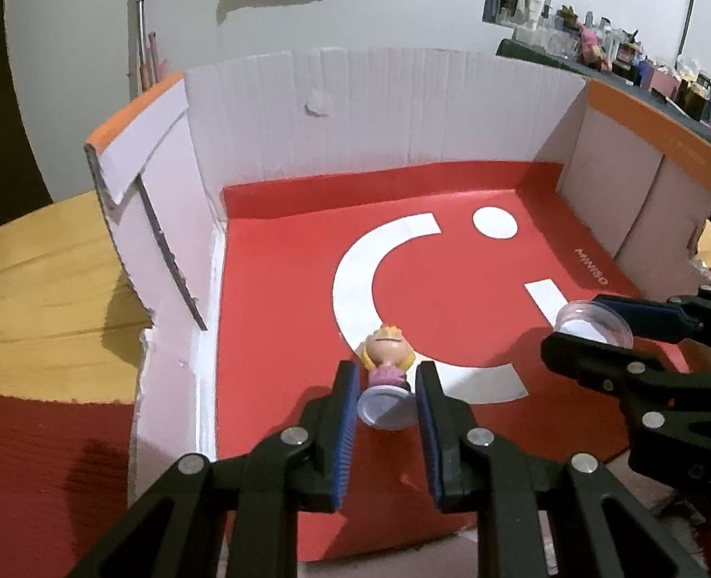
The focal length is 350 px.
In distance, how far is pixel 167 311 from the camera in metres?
0.129

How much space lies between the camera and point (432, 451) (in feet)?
0.253

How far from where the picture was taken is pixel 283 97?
0.173 metres

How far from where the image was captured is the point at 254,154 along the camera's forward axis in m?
0.193

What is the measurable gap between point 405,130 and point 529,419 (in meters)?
0.180

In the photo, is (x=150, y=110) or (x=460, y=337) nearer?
(x=150, y=110)

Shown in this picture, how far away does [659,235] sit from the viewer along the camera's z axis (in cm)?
15.6

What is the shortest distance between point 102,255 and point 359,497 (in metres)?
0.247

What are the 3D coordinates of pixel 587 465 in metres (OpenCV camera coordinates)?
(0.052, 0.041, 0.059)

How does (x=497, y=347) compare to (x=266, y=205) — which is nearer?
(x=497, y=347)

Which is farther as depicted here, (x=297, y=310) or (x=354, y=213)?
(x=354, y=213)

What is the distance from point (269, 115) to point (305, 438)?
173 millimetres

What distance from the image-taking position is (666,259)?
0.499 feet

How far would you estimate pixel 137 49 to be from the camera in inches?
29.13

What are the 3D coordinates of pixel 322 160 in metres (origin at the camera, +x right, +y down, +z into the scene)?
(-0.022, -0.080, 0.207)

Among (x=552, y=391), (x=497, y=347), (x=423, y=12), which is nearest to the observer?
(x=552, y=391)

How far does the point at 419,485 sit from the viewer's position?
0.370 ft

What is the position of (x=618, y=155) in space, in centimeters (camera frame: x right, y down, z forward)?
(18.0, -9.3, 17.5)

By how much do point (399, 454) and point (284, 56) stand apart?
0.203m

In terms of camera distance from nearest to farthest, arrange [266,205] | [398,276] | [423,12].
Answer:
[398,276] → [266,205] → [423,12]

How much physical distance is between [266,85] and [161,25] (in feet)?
3.465

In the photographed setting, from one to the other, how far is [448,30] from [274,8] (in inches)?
23.40

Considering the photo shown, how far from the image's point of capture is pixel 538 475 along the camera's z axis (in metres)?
0.064
